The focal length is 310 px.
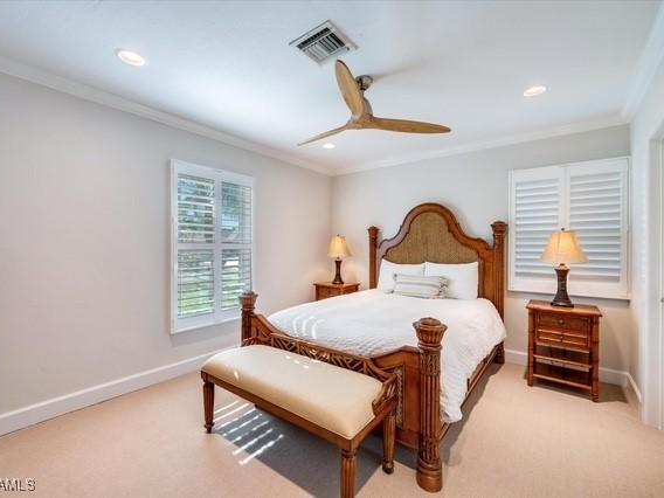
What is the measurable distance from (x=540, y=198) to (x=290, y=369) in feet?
10.4

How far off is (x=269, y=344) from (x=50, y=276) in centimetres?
176

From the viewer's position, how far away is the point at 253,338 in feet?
8.58

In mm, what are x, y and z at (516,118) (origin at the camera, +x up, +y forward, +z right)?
(1290, 3106, 1819)

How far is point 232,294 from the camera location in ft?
12.0

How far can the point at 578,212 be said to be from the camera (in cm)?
322

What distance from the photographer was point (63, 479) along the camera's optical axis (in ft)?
5.73

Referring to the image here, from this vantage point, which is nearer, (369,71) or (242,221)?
(369,71)

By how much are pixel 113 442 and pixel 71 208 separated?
70.5 inches

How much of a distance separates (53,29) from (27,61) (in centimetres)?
56

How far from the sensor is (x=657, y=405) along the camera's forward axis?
229cm

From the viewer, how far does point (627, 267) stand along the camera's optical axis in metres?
2.99

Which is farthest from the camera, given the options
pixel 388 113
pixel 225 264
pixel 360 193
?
pixel 360 193

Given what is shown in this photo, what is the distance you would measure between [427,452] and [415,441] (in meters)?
0.10

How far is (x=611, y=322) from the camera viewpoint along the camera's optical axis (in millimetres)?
3111

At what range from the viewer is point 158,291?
3020 millimetres

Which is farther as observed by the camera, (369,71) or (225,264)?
(225,264)

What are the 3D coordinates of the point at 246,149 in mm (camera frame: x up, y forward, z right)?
(1234, 3823, -1066)

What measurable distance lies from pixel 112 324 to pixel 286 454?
190 cm

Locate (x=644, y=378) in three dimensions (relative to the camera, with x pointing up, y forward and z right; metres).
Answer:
(-0.98, 2.40, 2.37)

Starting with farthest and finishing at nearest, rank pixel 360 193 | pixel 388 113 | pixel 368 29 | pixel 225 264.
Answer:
pixel 360 193 → pixel 225 264 → pixel 388 113 → pixel 368 29

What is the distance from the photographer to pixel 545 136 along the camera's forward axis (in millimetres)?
3401

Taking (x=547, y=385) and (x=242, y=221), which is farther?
(x=242, y=221)
